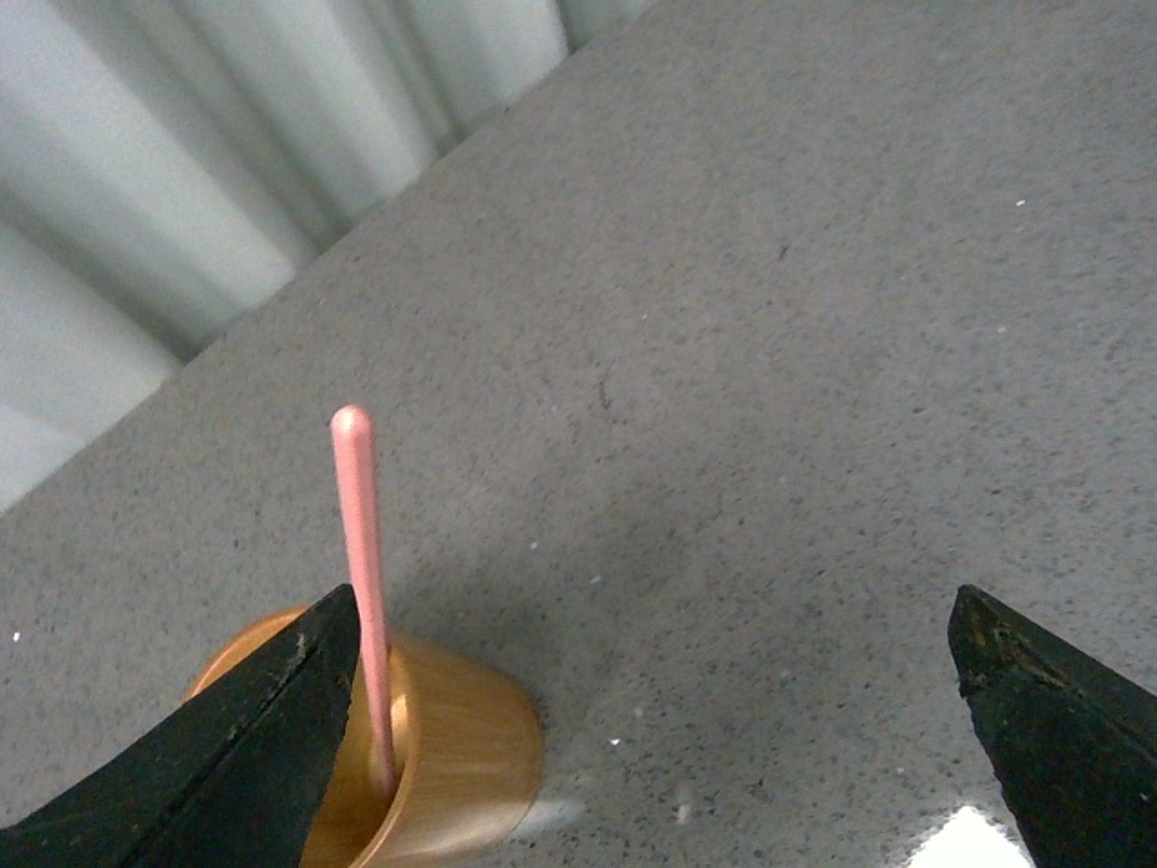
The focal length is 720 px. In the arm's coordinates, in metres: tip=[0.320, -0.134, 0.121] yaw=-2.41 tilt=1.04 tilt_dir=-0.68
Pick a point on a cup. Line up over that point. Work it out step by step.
Cup: pixel (420, 827)
Going straight down, the gripper lands at: (741, 753)
Error right in the image ≈ -0.087 m
Error up in the image ≈ -0.028 m
Image right, in the arm's axes = (cos(yaw), sin(yaw)) = (cos(-2.41), sin(-2.41)) = (-0.744, -0.668)
Image up, in the arm's axes = (-sin(yaw), cos(yaw)) = (0.668, -0.744)
Move = error right * image right + error up * image up = -0.087 * (-0.744, -0.668) + (-0.028) * (0.668, -0.744) = (0.046, 0.079) m
Target = tip + move = (0.320, -0.134) + (0.046, 0.079) = (0.366, -0.055) m
Distance to move = sqrt(0.046^2 + 0.079^2) = 0.091 m
Lined up to begin with (within 0.02 m)? 0.091 >= 0.02, so no
